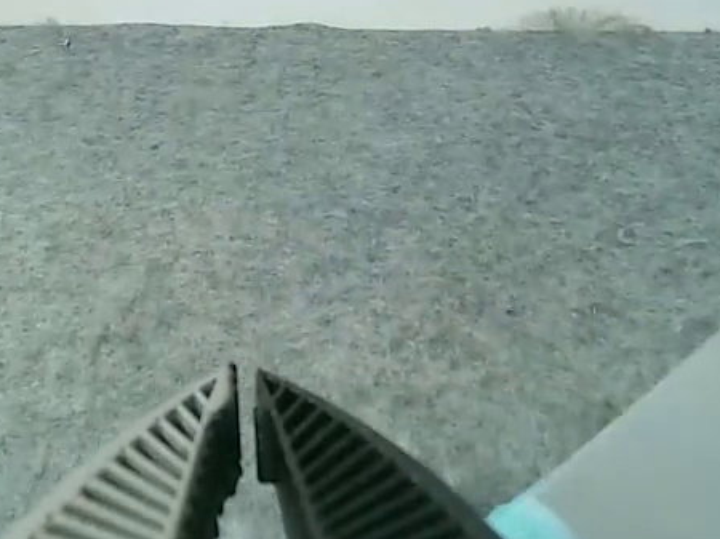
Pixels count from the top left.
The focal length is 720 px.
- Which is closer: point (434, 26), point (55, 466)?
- Point (55, 466)
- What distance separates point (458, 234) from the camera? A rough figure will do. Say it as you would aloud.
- Thirty-one centimetres
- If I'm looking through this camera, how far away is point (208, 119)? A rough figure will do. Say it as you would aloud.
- Thirty-eight centimetres
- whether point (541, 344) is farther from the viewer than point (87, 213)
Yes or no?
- No
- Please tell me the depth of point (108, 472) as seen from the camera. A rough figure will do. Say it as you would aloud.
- Ten centimetres
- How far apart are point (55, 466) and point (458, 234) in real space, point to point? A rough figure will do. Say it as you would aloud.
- Eighteen centimetres
